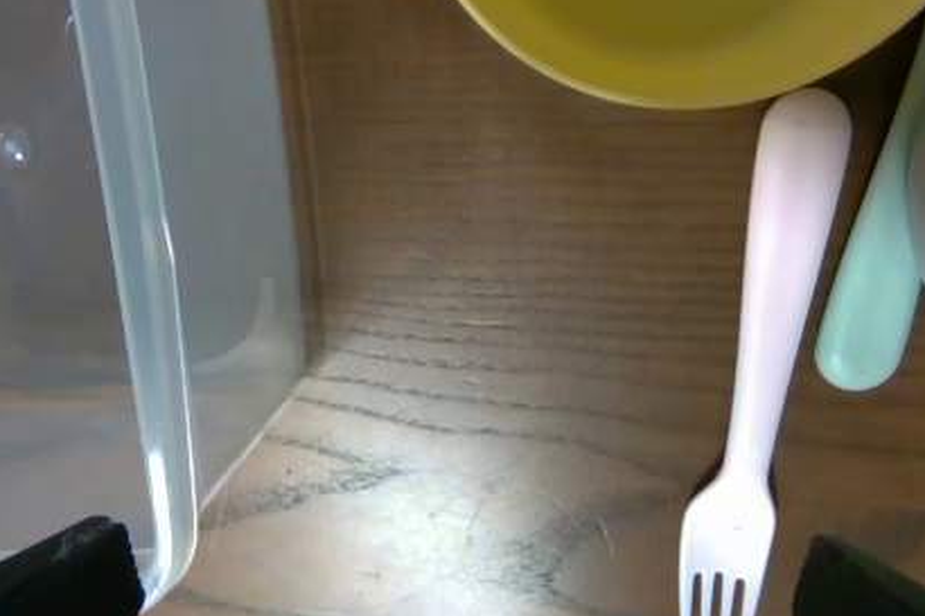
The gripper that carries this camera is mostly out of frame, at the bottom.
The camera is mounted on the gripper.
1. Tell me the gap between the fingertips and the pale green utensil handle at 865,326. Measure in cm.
about 14.5 cm
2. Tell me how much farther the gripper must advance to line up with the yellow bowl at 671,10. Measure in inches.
about 5.0 in
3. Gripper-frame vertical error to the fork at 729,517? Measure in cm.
down by 6.7 cm
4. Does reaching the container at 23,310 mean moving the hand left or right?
left
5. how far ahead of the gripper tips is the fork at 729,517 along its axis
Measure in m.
about 0.095 m
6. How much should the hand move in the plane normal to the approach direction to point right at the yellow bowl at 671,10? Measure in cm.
right by 5.3 cm, then up by 6.6 cm
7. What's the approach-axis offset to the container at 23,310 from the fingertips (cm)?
about 14.0 cm
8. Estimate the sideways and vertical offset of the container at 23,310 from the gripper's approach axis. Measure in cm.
left by 13.9 cm, then down by 2.3 cm
